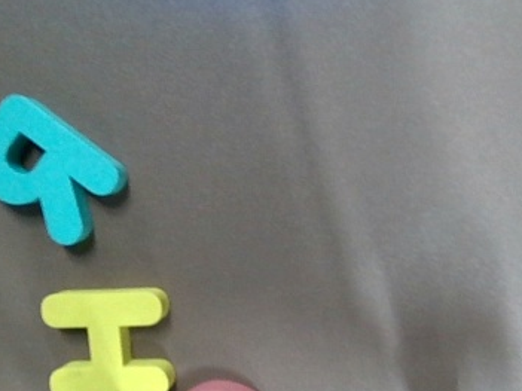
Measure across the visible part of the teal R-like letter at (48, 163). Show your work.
True size ~ 2.4 cm
Edge pixels: (19, 204), (73, 129)
Apparent size = sqrt((73 - 19)**2 + (204 - 129)**2) = 92 px
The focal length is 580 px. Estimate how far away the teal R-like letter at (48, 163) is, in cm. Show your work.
Depth = focal length * true size / apparent size = 580 * 2.4 / 92 = 15.1 cm
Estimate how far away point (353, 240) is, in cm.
15.7
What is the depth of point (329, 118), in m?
0.152
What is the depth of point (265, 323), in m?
0.160
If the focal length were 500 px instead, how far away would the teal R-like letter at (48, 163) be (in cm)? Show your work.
Depth = focal length * true size / apparent size = 500 * 2.4 / 92 = 13.0 cm
